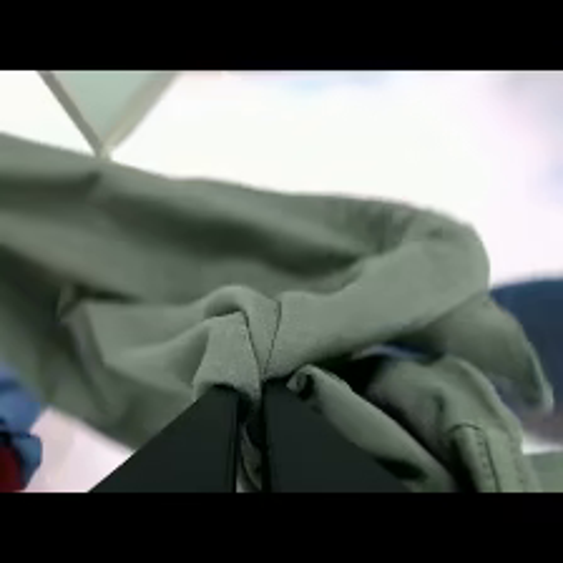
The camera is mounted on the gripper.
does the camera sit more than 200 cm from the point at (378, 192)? No
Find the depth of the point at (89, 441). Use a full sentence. The scene depth at the point at (89, 441) is 77 cm.
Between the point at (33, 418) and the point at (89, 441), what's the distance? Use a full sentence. Measured in 3D, the distance from the point at (33, 418) to the point at (89, 441) is 11 cm.
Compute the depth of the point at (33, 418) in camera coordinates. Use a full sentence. The distance from the camera to the point at (33, 418) is 82 cm.
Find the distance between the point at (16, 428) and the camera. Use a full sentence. The range from the camera to the point at (16, 428) is 80 cm.
